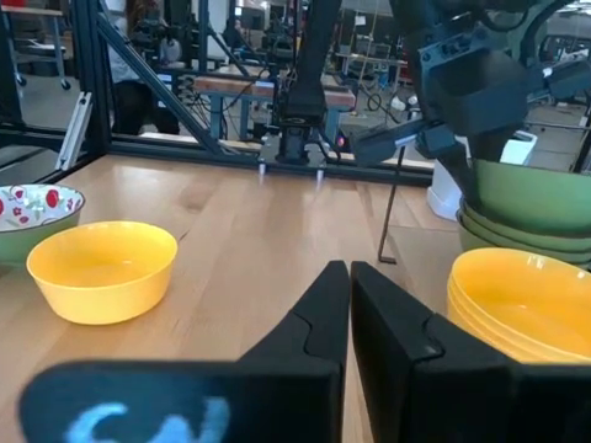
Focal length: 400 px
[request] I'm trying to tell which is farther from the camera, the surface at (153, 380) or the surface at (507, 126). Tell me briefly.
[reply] I think the surface at (507, 126).
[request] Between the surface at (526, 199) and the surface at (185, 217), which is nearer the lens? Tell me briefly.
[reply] Closer: the surface at (526, 199)
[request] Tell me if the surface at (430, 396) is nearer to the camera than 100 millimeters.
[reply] yep
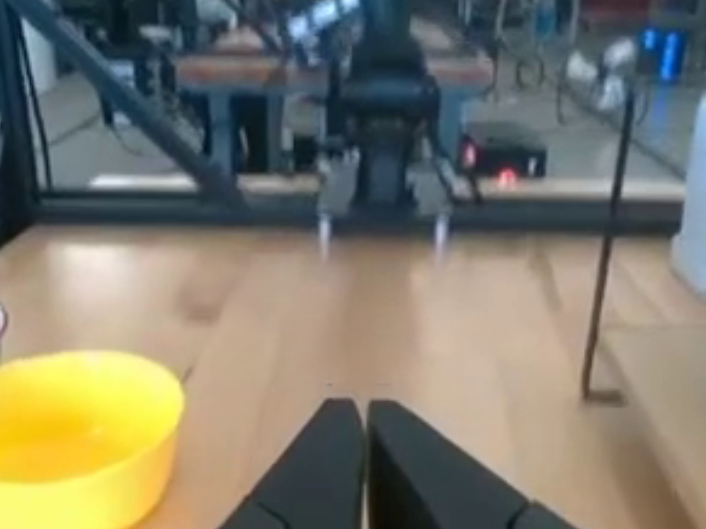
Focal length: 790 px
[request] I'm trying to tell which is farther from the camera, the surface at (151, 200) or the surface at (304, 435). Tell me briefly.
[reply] I think the surface at (151, 200).
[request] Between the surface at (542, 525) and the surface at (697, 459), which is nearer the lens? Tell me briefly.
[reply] Closer: the surface at (542, 525)
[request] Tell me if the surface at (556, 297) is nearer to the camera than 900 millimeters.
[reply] yep
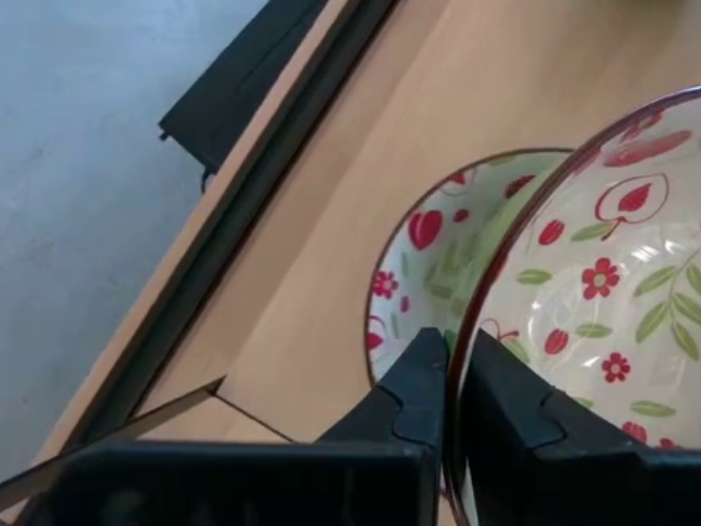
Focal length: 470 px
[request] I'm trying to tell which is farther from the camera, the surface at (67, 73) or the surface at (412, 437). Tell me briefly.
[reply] I think the surface at (67, 73).
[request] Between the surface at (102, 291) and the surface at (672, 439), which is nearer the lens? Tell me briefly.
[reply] Closer: the surface at (672, 439)
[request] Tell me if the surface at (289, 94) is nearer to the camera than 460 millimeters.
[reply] yep
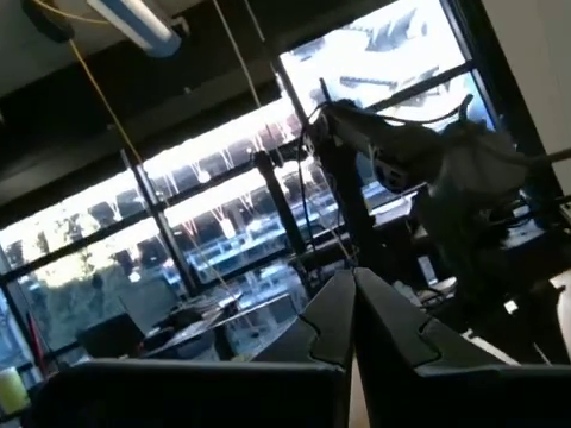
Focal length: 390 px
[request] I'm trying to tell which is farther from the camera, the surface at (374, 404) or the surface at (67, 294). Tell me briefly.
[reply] I think the surface at (67, 294).
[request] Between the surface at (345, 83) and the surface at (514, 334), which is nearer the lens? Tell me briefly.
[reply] Closer: the surface at (514, 334)
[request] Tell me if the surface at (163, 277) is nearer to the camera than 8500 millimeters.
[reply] yep
